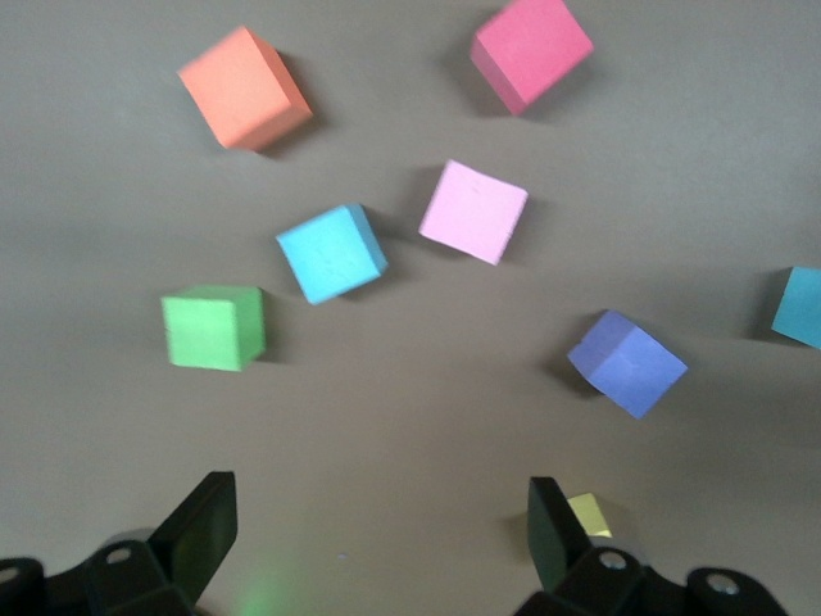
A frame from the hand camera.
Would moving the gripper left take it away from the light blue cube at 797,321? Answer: Yep
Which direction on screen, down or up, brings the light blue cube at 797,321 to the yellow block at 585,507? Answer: down
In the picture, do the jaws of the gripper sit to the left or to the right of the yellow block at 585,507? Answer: left
